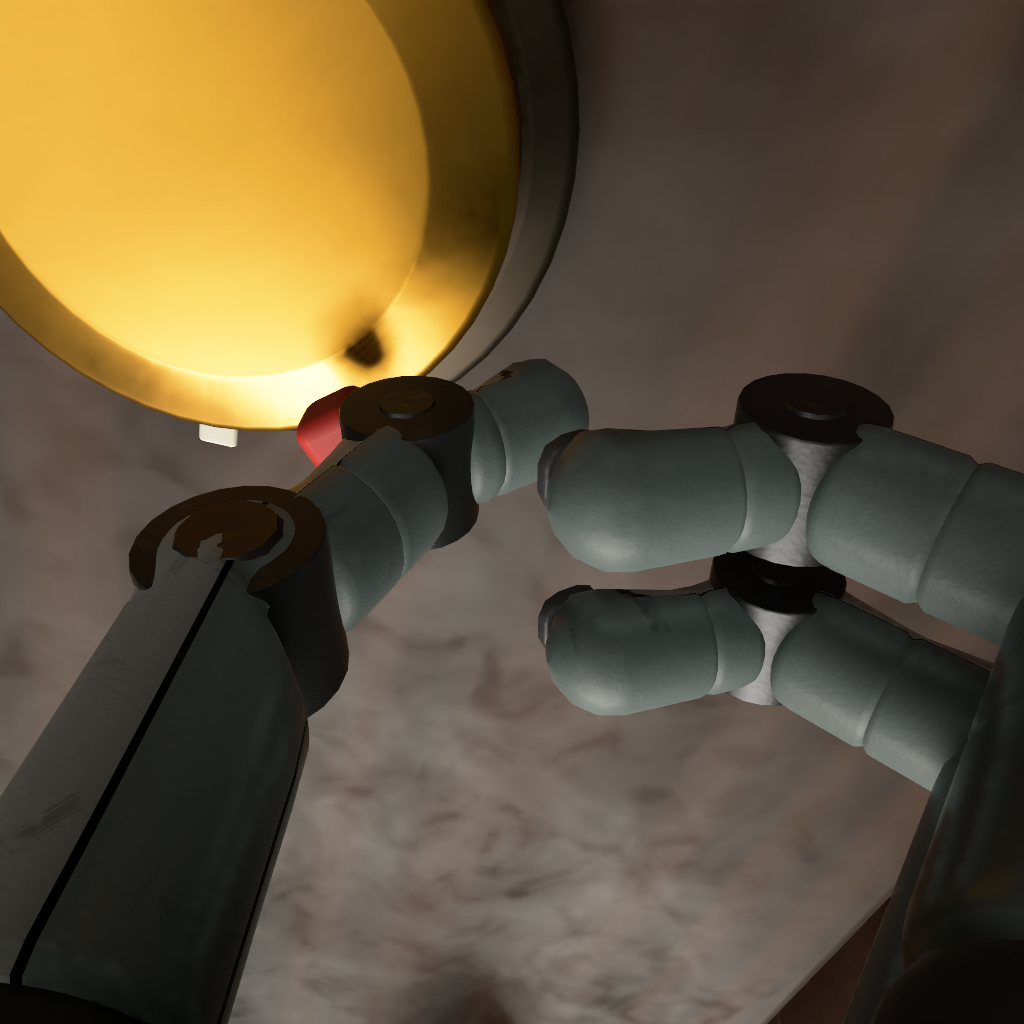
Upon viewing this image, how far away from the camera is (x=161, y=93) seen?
0.119m

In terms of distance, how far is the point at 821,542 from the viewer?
0.084 meters

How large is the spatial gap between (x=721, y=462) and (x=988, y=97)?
0.116 meters

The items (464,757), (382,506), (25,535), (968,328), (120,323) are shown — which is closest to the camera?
(382,506)

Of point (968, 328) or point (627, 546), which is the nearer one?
point (627, 546)

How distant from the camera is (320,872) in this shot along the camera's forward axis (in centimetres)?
29.9

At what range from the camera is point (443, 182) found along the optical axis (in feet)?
0.413

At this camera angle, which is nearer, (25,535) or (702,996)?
(25,535)

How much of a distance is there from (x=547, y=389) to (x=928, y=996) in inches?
3.46

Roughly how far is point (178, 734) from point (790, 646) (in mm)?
67

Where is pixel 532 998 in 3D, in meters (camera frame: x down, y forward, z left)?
(0.210, 0.350, -0.009)

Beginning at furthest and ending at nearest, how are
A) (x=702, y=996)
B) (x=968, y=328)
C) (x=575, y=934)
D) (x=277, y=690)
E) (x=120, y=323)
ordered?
1. (x=702, y=996)
2. (x=575, y=934)
3. (x=968, y=328)
4. (x=120, y=323)
5. (x=277, y=690)

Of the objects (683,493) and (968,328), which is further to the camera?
(968,328)

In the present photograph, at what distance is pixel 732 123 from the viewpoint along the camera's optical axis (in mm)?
151

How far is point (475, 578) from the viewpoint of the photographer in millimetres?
216

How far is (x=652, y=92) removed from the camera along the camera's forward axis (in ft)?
0.487

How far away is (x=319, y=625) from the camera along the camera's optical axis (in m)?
0.086

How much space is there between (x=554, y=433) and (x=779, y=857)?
0.760 ft

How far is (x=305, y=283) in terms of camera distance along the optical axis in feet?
0.443

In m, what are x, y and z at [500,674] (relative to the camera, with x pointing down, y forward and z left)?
(0.047, 0.237, 0.003)

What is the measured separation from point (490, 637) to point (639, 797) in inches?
3.38

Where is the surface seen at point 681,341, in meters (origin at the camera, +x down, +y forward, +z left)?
(-0.037, 0.176, -0.037)

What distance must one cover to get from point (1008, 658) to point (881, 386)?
13.1 centimetres
